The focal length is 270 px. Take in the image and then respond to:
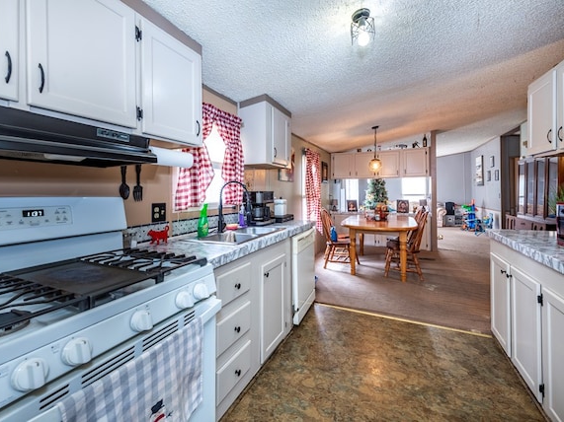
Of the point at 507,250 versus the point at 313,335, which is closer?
the point at 507,250

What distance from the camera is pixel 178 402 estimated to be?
0.98 metres

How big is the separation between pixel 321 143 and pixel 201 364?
4.80m

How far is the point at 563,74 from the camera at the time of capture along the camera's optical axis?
178 centimetres

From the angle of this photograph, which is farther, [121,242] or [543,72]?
[543,72]

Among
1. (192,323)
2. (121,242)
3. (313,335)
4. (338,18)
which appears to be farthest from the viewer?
(313,335)

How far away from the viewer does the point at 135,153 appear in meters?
1.15

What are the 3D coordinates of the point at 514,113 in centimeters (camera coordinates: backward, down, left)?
(-464, -160, -381)

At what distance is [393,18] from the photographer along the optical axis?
173 cm

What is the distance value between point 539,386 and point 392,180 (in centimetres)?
930

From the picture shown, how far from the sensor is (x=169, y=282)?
97cm

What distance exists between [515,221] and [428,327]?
11.0ft

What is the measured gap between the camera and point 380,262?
4.73 m

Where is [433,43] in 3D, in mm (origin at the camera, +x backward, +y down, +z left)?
(-2086, -1254, -1128)

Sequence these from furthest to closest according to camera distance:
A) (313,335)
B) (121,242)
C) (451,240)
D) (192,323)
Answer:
1. (451,240)
2. (313,335)
3. (121,242)
4. (192,323)

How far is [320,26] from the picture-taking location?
1711 millimetres

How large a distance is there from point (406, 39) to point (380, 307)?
241 centimetres

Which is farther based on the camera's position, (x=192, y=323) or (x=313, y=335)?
(x=313, y=335)

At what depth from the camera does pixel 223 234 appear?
2128mm

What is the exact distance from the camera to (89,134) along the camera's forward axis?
3.20 ft

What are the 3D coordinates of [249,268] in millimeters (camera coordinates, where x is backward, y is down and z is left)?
(-1640, 350, 200)

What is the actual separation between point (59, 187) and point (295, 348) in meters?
1.87

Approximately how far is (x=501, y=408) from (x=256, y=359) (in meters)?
1.40
